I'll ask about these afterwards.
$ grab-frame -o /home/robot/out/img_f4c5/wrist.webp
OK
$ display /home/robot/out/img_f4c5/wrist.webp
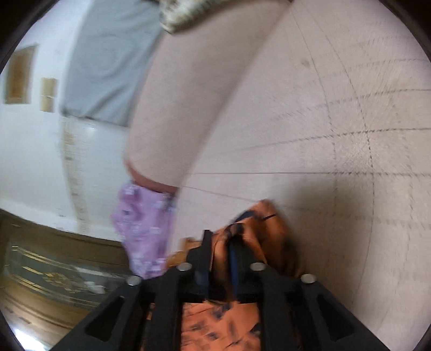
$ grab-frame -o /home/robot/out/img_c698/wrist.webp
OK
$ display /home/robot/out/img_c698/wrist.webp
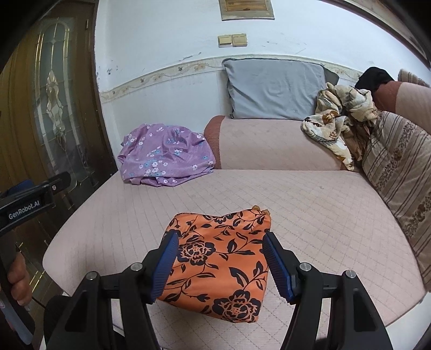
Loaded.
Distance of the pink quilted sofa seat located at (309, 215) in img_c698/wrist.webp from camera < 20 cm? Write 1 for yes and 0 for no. 0
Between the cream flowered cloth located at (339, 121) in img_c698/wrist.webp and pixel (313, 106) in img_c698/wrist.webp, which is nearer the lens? the cream flowered cloth located at (339, 121) in img_c698/wrist.webp
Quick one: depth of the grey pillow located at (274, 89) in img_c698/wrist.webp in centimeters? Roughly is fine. Somewhere near 73 cm.
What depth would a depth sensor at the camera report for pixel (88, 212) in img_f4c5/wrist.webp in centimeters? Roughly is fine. Roughly 93 cm from the viewpoint.
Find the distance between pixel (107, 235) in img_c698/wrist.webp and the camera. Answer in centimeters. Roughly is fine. Depth: 44 cm.
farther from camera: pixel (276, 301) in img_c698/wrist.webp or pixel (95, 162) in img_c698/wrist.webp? pixel (95, 162) in img_c698/wrist.webp
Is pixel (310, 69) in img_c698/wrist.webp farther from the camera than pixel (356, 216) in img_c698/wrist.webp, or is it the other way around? Probably pixel (310, 69) in img_c698/wrist.webp.
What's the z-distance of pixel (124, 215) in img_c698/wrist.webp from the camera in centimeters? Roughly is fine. Pixel (124, 215) in img_c698/wrist.webp sits about 52 cm away.
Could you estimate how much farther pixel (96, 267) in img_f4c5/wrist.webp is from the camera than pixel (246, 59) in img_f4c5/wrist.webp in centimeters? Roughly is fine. Roughly 63 cm farther from the camera.
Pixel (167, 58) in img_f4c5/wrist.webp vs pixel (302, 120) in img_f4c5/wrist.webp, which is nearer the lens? It looks like pixel (302, 120) in img_f4c5/wrist.webp is nearer.
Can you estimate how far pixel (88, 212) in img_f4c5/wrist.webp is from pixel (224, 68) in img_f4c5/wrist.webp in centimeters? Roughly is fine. Around 123 cm.
